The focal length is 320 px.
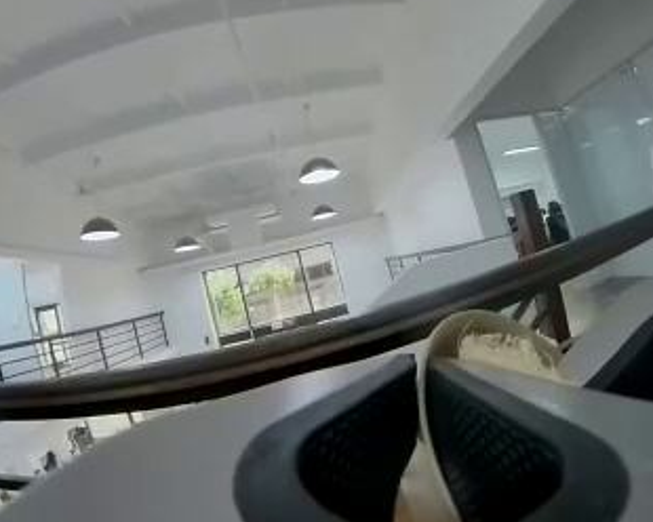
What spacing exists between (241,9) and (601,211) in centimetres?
485.0

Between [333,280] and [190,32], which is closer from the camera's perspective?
[190,32]

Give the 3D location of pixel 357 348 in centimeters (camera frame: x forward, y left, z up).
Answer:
(56.2, -5.0, -15.4)

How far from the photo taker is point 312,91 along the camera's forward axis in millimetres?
4073

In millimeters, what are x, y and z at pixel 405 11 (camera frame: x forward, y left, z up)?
(2775, -739, 2749)

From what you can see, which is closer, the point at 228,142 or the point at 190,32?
the point at 190,32

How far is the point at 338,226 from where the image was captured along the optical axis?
7.03m

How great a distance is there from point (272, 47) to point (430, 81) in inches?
76.13

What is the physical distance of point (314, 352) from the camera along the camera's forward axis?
0.56 meters

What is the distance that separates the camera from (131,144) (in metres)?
4.57

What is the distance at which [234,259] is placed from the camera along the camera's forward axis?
23.348ft

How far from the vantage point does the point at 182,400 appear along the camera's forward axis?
0.57 m

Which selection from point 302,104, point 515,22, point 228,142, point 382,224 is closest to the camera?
point 515,22

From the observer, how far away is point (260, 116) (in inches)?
182.24

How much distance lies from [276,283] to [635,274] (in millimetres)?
6396

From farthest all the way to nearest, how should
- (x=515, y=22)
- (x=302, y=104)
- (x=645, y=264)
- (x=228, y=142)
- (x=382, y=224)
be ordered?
(x=382, y=224) > (x=228, y=142) > (x=302, y=104) > (x=645, y=264) > (x=515, y=22)

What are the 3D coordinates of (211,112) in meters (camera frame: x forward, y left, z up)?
(4.218, 1.692, 1.999)

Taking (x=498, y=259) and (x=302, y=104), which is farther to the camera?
(x=302, y=104)

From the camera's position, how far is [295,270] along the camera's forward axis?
275.58 inches

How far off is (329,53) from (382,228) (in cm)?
386.3

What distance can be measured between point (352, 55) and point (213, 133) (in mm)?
2521

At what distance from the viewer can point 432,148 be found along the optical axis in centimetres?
375.0

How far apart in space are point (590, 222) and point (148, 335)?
28.660ft
